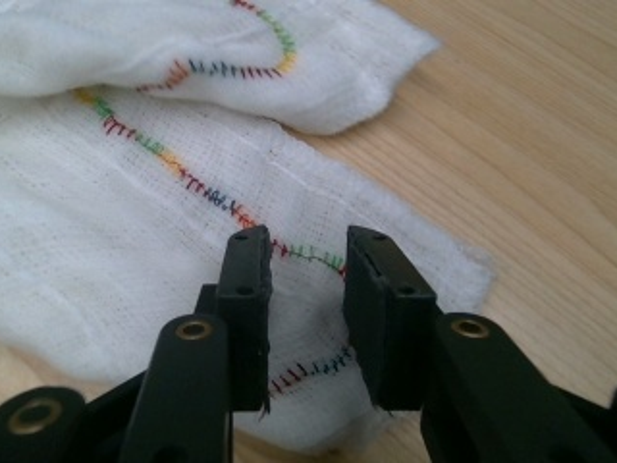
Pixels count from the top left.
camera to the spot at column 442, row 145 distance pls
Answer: About 13.8 centimeters from the camera.
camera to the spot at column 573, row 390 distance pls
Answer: About 11.4 centimeters from the camera.
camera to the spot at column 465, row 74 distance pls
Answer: About 15.1 centimeters from the camera.
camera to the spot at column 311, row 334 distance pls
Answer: About 9.3 centimeters from the camera.
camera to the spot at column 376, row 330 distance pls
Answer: About 7.7 centimeters from the camera.
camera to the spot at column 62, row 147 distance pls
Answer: About 10.8 centimeters from the camera.
